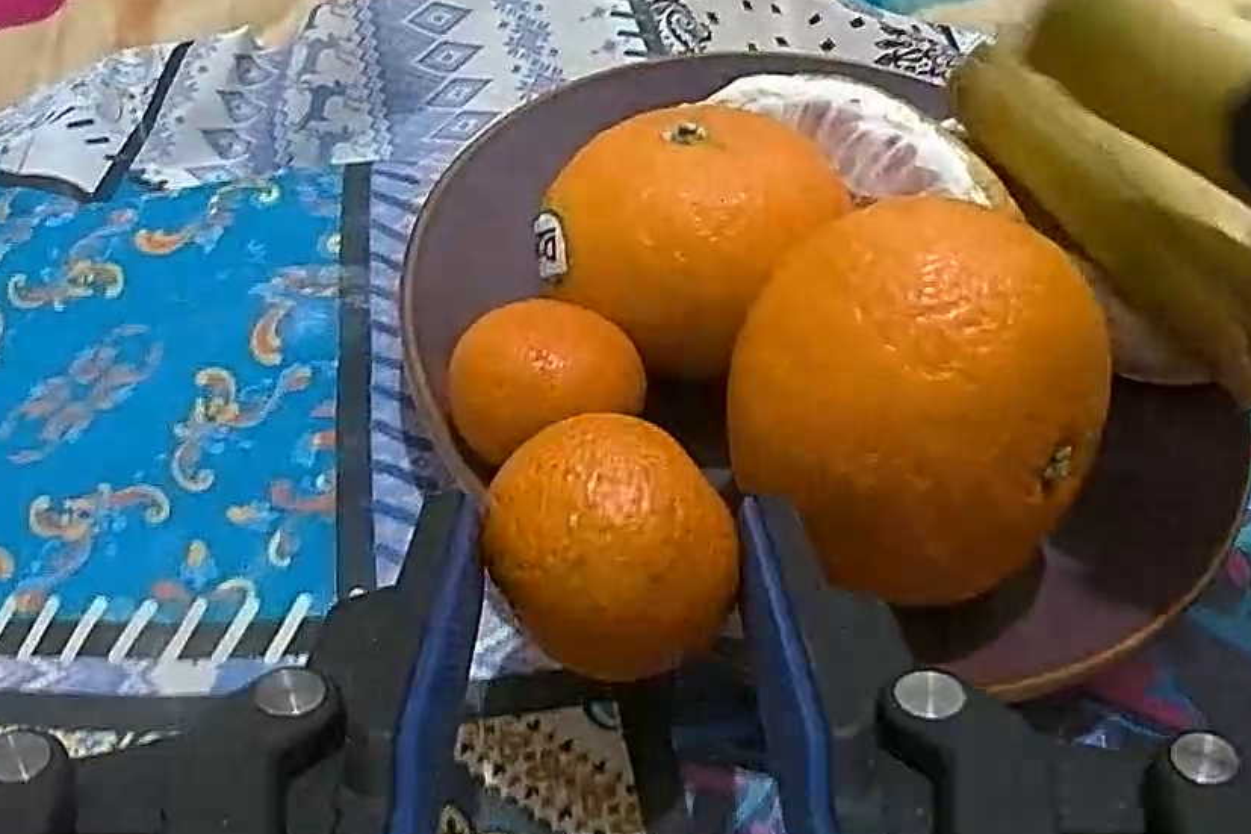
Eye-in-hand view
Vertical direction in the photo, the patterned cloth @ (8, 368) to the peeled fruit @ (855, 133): up.
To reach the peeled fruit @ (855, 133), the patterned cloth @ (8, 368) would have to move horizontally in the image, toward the right.
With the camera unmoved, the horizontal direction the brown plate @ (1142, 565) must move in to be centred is left.
